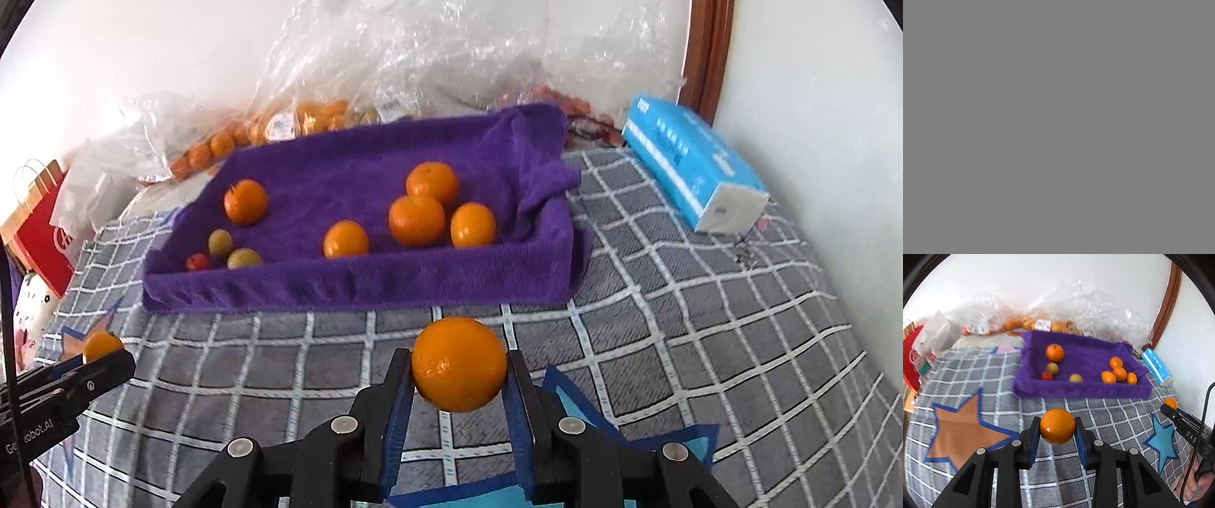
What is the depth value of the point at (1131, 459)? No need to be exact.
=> roughly 2in
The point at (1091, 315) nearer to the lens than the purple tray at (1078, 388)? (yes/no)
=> no
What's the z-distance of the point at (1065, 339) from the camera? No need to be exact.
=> roughly 13in
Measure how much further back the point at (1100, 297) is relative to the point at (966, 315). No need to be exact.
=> roughly 5in
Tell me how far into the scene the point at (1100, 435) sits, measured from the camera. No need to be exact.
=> roughly 7in
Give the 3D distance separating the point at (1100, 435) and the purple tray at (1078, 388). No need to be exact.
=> roughly 4in
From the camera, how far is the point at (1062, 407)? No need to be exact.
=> roughly 8in
